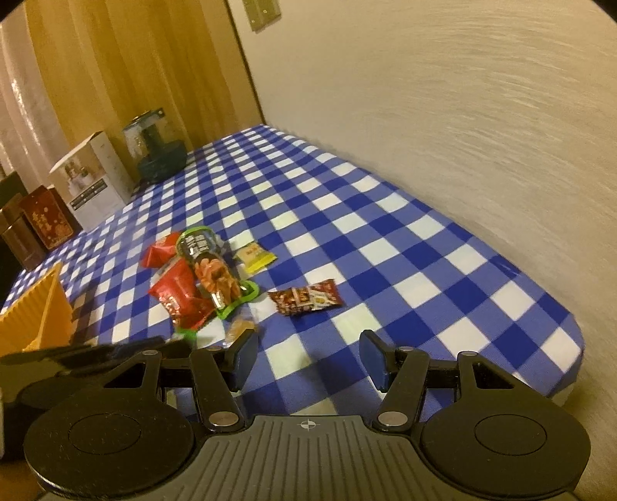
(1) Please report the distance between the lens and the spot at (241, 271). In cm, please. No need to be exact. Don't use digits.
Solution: twenty-eight centimetres
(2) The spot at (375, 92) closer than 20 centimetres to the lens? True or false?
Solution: false
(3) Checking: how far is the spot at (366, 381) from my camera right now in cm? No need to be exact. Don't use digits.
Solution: seventeen centimetres
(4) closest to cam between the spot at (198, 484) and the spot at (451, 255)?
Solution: the spot at (198, 484)
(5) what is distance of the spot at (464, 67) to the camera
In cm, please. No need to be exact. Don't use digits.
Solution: fifteen centimetres
